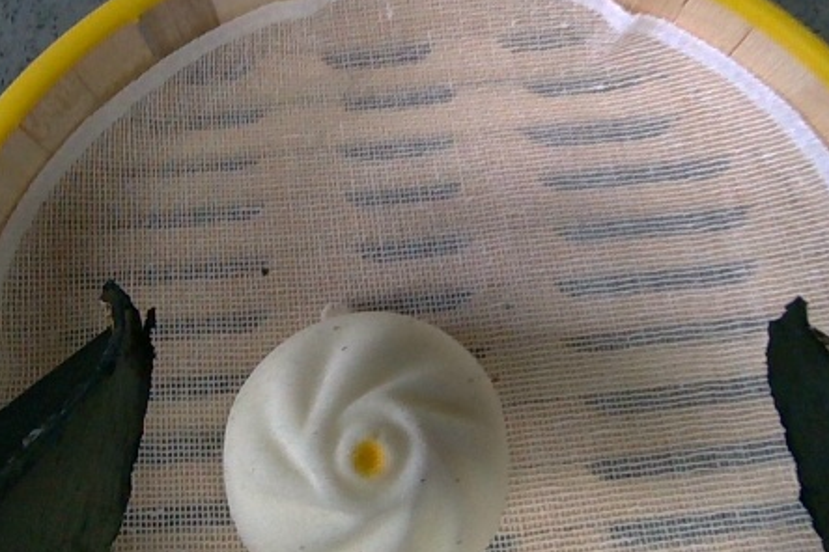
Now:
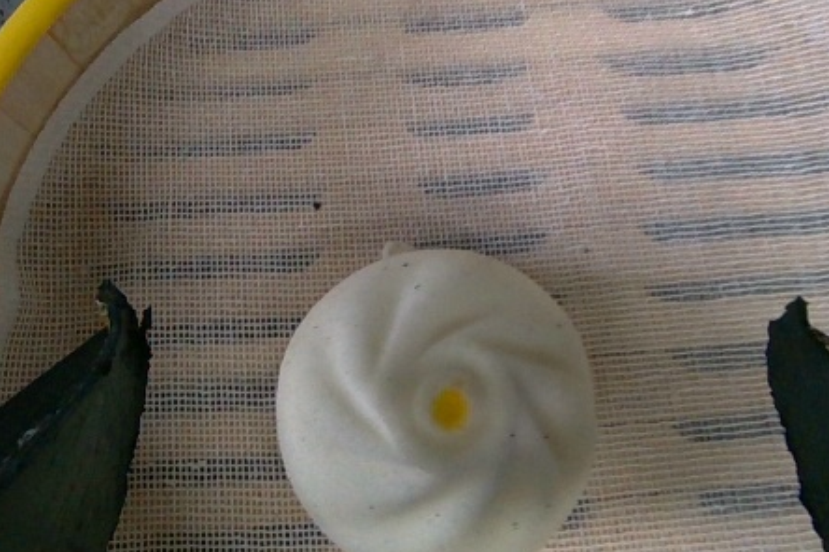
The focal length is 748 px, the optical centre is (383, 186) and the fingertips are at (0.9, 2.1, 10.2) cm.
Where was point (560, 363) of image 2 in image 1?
[471, 414]
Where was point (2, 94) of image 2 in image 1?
out of view
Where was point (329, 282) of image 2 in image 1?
[275, 341]
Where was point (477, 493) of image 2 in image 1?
[394, 532]
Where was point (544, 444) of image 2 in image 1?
[455, 487]
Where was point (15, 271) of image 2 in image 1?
out of view
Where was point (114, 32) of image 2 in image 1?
[80, 120]
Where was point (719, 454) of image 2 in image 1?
[627, 490]
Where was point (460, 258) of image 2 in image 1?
[385, 320]
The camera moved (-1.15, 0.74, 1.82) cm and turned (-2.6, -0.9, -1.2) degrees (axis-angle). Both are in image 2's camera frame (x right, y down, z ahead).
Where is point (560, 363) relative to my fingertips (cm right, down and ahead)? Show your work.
Match in image 1: (471, 414)
Lens distortion: small
Without the rotation = (471, 414) rotated by (2.6, 0.9, 1.2) degrees = (477, 380)
Disparity in x = 477 - 560 = -83 px
Pixels from centre = 477 - 383 = 94 px
Depth = (focal length * move right - pixels from centre * move ahead) / disparity = (748 * (-1.15) - 94 * 1.82) / (-83) = (-860.2 - 171.08) / (-83) = -1031.28 / (-83) = 12.4 cm
Right of the camera = (x - centre x) * depth / focal length = (560 - 383) * 12.4 / 748 = 2.9 cm
Down from the camera = (y - centre y) * depth / focal length = (363 - 186) * 12.4 / 748 = 2.9 cm
From the fingertips = (right, down, depth) - fingertips = (2.9, 2.9, 12.4) - (0.9, 2.1, 10.2) = (2.0, 0.8, 2.2) cm
Between the fingers? no
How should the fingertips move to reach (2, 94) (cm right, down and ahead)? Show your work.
Match in image 1: out of view, so can't triangulate
Depth ~ 13.3 cm
Right of the camera = (x - centre x) * depth / focal length = (2 - 383) * 13.3 / 748 = -6.8 cm
Down from the camera = (y - centre y) * depth / focal length = (94 - 186) * 13.3 / 748 = -1.6 cm
From the fingertips = (right, down, depth) - fingertips = (-6.8, -1.6, 13.3) - (0.9, 2.1, 10.2) = (-7.7, -3.7, 3.1) cm
Between the fingers? no
